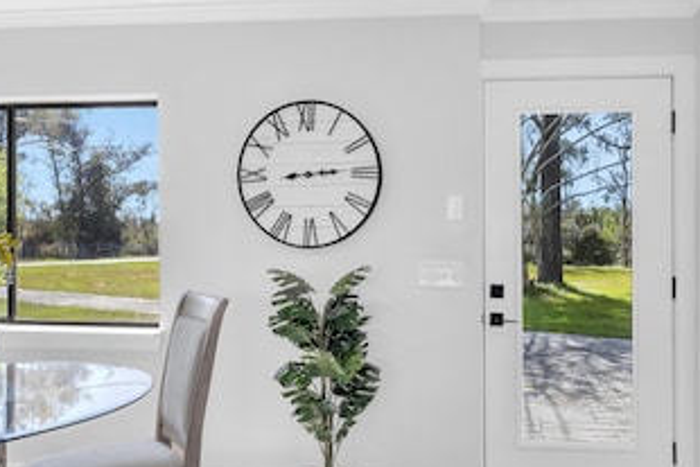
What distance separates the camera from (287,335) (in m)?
3.32

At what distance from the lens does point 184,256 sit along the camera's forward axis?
150 inches

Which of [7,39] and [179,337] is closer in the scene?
[179,337]

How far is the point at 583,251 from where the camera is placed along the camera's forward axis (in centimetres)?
372

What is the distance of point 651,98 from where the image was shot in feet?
12.2

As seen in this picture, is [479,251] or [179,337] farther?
[479,251]

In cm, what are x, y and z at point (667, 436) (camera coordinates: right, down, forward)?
(147, 95, 367)

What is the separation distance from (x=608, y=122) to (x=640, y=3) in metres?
0.55

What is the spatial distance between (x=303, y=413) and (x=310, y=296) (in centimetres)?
65

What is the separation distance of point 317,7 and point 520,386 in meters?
2.01

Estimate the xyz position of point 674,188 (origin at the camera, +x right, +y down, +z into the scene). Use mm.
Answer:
(1480, -202, 3671)

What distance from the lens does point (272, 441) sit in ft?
12.2

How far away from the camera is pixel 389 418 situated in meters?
3.67

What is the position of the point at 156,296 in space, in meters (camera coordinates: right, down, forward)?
(-1.00, 0.33, 4.06)

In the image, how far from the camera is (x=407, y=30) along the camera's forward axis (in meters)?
3.71

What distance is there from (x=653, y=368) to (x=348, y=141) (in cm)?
177

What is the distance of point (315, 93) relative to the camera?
12.3 ft

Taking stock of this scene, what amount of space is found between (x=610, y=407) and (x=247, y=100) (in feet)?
7.36

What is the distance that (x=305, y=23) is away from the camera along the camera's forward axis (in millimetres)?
3767

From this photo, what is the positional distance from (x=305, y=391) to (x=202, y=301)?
76 centimetres

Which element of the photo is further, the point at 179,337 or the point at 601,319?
the point at 601,319
